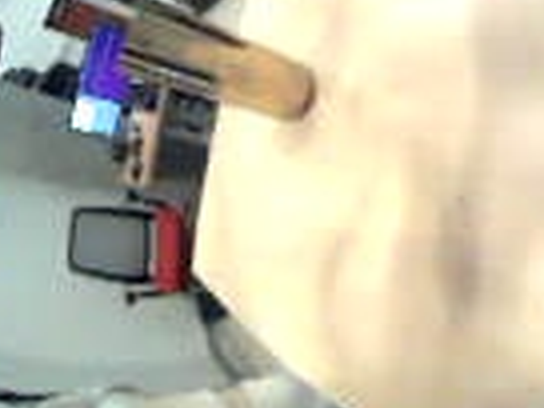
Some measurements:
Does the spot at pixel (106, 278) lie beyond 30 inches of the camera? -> yes
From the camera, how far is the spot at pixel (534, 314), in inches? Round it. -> About 8 inches from the camera.
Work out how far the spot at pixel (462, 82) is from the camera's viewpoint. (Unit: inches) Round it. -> 10 inches, roughly.
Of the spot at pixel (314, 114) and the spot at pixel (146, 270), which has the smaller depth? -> It looks like the spot at pixel (314, 114) is nearer.
